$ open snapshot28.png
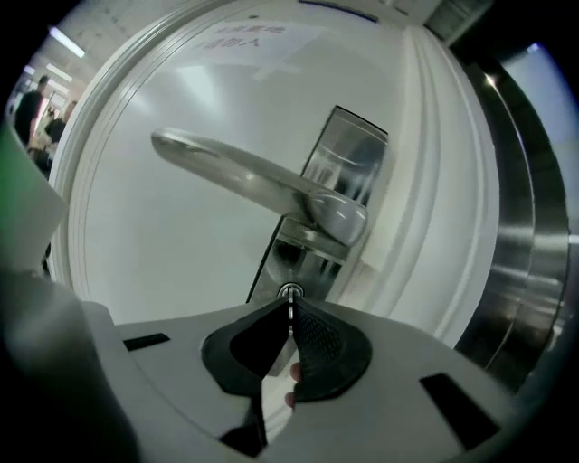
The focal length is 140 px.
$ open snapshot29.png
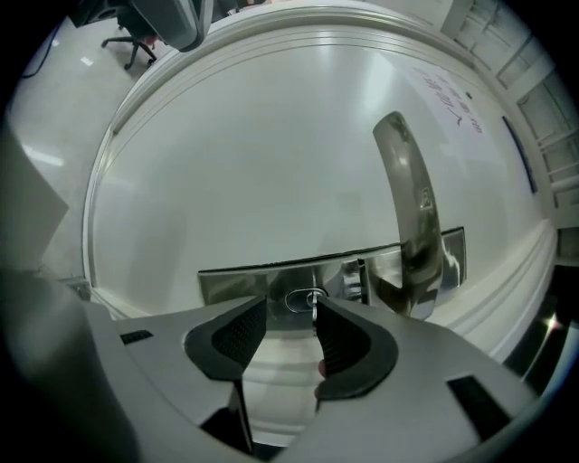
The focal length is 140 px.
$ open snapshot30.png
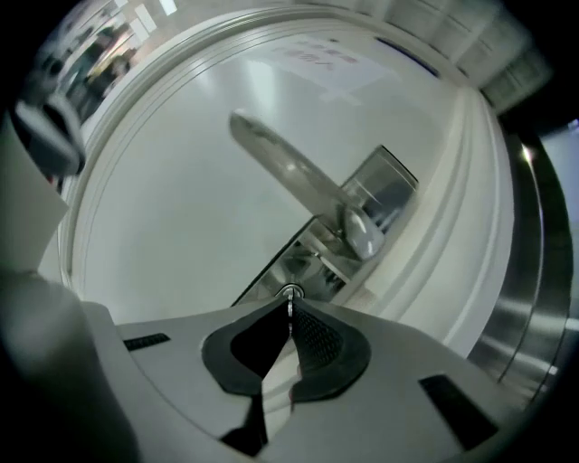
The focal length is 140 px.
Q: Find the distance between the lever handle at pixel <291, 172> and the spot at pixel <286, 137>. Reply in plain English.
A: The straight-line distance between the lever handle at pixel <291, 172> and the spot at pixel <286, 137> is 10.7 cm.
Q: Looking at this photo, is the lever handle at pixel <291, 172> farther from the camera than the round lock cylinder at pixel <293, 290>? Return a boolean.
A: False
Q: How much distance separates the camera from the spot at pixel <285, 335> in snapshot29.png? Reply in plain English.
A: The camera is separated from the spot at pixel <285, 335> in snapshot29.png by 12.2 cm.
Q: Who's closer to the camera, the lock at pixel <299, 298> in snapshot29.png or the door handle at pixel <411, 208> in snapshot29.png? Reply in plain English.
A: From the camera's viewpoint, the closer of the lock at pixel <299, 298> in snapshot29.png and the door handle at pixel <411, 208> in snapshot29.png is the door handle.
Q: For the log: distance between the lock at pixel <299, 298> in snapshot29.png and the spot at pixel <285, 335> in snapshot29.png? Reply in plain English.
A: Between the lock at pixel <299, 298> in snapshot29.png and the spot at pixel <285, 335> in snapshot29.png, the distance is 4.7 cm.
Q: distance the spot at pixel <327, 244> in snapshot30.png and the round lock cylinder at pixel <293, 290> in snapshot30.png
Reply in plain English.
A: Measured point to point, the spot at pixel <327, 244> in snapshot30.png and the round lock cylinder at pixel <293, 290> in snapshot30.png are 5.5 cm apart.
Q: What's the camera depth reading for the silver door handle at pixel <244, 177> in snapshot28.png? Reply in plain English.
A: Looking through the camera, the silver door handle at pixel <244, 177> in snapshot28.png is about 5.7 cm away.
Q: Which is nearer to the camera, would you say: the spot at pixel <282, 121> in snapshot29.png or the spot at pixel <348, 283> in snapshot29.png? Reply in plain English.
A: Of the spot at pixel <282, 121> in snapshot29.png and the spot at pixel <348, 283> in snapshot29.png, the shallower in depth is the spot at pixel <348, 283> in snapshot29.png.
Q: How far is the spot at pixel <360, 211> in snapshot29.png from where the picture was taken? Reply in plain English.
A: The spot at pixel <360, 211> in snapshot29.png appears at a camera distance of 12.6 cm.
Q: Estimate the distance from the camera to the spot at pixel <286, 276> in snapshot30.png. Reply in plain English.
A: The spot at pixel <286, 276> in snapshot30.png has a depth from the camera of 12.8 cm.
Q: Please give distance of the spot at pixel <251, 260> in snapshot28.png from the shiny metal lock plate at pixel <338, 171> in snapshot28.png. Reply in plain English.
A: A straight line from the spot at pixel <251, 260> in snapshot28.png to the shiny metal lock plate at pixel <338, 171> in snapshot28.png would be 11.8 cm long.
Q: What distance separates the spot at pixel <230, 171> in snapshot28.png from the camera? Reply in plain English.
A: The spot at pixel <230, 171> in snapshot28.png has a depth from the camera of 5.7 cm.
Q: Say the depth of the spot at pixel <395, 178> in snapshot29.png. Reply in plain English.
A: The spot at pixel <395, 178> in snapshot29.png is at a depth of 6.8 cm.
